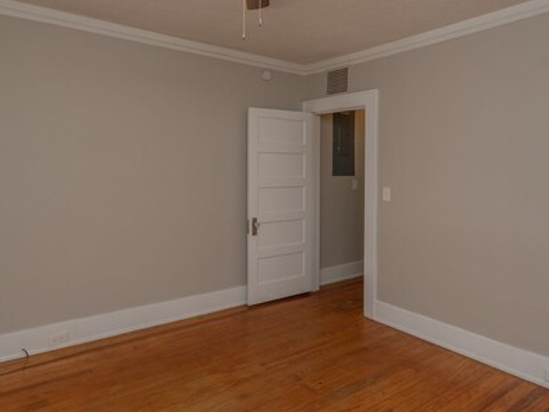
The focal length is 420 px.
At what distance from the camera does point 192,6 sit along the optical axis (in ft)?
9.57

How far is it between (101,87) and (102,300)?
1.76m

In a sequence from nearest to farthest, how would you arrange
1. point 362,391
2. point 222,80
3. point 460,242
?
point 362,391
point 460,242
point 222,80

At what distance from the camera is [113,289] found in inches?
144

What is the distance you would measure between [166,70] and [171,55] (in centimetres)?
15

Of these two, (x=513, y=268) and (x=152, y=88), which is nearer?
(x=513, y=268)

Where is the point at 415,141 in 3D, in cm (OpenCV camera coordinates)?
(123, -57, 353)

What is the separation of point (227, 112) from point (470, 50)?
2.27 m

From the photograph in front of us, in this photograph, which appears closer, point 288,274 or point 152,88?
point 152,88

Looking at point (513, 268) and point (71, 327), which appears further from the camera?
point (71, 327)

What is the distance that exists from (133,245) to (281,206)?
153 cm

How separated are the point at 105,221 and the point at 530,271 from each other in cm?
325

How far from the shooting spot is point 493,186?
302 cm

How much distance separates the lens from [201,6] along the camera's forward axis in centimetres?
291

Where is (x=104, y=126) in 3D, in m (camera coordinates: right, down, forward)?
(-1.39, -0.67, 3.46)

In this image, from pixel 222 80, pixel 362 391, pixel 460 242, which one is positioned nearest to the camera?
pixel 362 391

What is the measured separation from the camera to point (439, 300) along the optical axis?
3462 mm

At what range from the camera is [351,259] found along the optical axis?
5340 millimetres

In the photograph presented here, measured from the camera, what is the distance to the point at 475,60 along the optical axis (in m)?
3.05

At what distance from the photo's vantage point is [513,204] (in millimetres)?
2912

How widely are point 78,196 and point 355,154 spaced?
3307 millimetres

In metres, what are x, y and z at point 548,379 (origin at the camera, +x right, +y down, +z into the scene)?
(1.81, 1.13, 2.79)

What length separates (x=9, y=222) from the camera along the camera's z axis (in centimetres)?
317
